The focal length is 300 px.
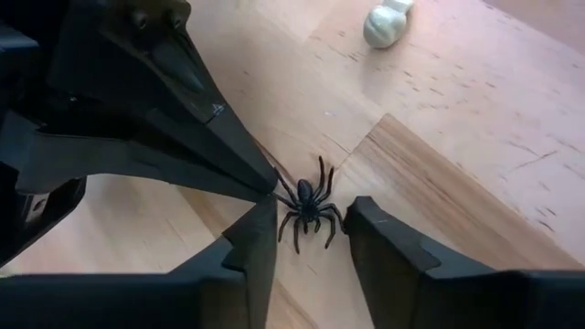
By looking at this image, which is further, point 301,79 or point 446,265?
point 301,79

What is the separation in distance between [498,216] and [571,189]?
19 millimetres

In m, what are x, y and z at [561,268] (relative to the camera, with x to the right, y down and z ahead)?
(0.075, 0.029, 0.081)

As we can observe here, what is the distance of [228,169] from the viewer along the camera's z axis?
0.347 ft

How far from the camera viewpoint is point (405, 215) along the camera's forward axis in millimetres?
98

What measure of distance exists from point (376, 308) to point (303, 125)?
66 millimetres

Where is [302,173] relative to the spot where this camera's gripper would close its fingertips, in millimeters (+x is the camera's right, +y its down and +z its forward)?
(-6, -14, 4)

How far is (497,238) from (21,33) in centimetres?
14.5

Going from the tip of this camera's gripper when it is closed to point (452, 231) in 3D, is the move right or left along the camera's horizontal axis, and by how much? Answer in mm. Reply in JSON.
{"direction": "right", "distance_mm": 40}

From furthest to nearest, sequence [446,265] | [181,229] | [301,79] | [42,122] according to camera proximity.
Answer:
[181,229] → [301,79] → [42,122] → [446,265]

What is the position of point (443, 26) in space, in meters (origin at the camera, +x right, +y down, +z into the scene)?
(0.049, -0.043, 0.094)

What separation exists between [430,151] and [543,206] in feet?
0.109

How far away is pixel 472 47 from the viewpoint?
0.298 ft

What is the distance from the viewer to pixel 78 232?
0.168 m

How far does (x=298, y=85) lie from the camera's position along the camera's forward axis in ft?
0.376

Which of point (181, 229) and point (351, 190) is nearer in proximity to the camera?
point (351, 190)

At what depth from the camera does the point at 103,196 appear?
0.160 meters

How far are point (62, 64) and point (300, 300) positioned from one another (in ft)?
0.346

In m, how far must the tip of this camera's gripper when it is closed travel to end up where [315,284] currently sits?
0.027

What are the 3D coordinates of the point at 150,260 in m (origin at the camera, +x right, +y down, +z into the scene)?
(-0.068, 0.048, 0.144)

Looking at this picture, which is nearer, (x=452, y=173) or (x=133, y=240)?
(x=452, y=173)

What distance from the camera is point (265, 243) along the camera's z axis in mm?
73

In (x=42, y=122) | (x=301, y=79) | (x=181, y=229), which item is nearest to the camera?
(x=42, y=122)

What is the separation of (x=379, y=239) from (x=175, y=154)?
72 mm

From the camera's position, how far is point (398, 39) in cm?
10.0

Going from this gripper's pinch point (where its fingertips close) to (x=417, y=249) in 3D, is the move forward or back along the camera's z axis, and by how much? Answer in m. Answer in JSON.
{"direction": "back", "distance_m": 0.041}

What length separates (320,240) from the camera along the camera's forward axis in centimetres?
10.9
